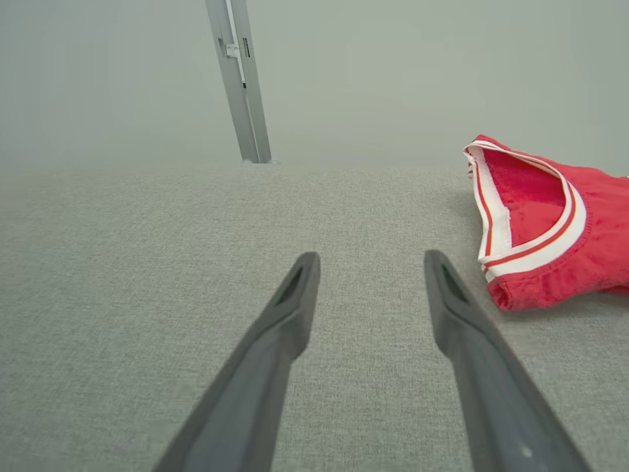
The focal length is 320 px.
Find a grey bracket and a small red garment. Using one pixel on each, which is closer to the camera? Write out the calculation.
Grey bracket: at (236, 48), depth ≈ 66.2 cm
Small red garment: at (591, 231), depth ≈ 22.6 cm
Depths: 22.6 < 66.2
Answer: small red garment
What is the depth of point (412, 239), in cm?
29.4
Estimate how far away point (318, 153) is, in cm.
78.7
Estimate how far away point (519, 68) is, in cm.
67.1
